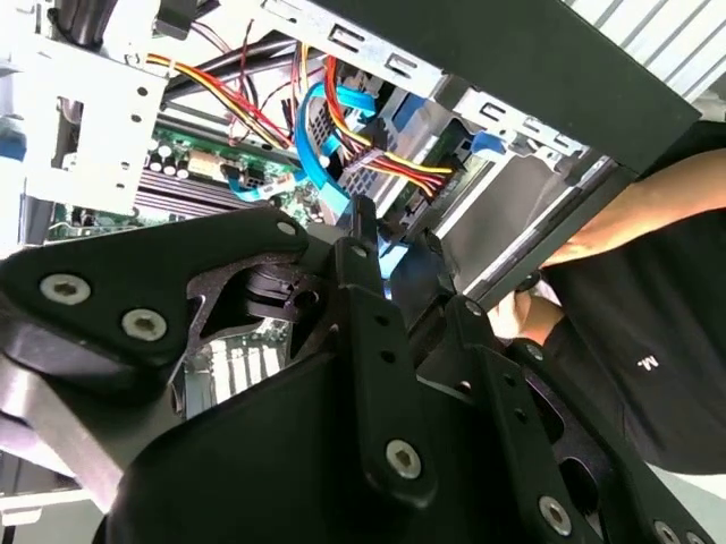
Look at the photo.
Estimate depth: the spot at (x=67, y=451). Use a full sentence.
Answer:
Along the camera's viewing axis, the spot at (x=67, y=451) is 68 millimeters out.
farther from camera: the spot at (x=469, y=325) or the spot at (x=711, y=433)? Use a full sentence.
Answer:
Between the spot at (x=469, y=325) and the spot at (x=711, y=433), the one lying at greater depth is the spot at (x=711, y=433).
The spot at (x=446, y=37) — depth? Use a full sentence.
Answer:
The distance from the camera to the spot at (x=446, y=37) is 150 millimeters.
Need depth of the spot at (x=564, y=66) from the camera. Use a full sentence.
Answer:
The distance between the lens and the spot at (x=564, y=66) is 170 millimeters.
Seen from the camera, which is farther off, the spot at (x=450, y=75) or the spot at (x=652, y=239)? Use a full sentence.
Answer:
Given the spot at (x=450, y=75) and the spot at (x=652, y=239), the farther one from the lens is the spot at (x=652, y=239).
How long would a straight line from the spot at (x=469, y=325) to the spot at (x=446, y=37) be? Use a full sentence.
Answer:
Between the spot at (x=469, y=325) and the spot at (x=446, y=37), the distance is 98 millimeters.
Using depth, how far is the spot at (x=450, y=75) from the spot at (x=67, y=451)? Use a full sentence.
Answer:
In the real scene, the spot at (x=450, y=75) and the spot at (x=67, y=451) are separated by 160 millimeters, point to point.
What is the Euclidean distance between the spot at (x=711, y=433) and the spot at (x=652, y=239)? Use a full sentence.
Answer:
Measured in 3D, the distance from the spot at (x=711, y=433) to the spot at (x=652, y=239) is 291 millimeters.
